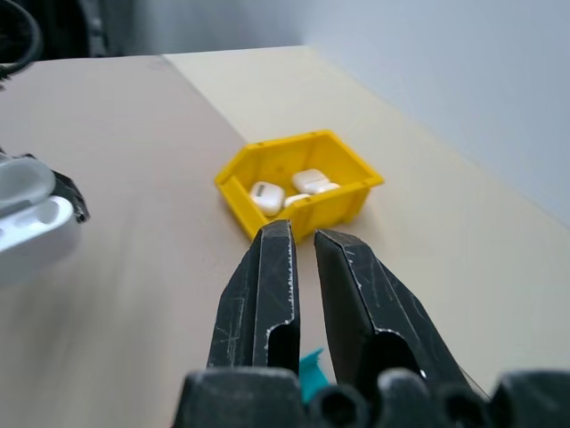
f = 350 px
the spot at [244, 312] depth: 6.2 centimetres
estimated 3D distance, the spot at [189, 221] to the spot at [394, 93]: 56.6 centimetres
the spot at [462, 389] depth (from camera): 5.0 centimetres
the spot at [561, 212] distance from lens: 57.7 centimetres
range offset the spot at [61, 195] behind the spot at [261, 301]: 9.9 centimetres
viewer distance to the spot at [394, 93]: 75.8 centimetres
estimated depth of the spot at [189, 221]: 40.8 centimetres
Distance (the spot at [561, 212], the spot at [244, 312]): 70.2 centimetres
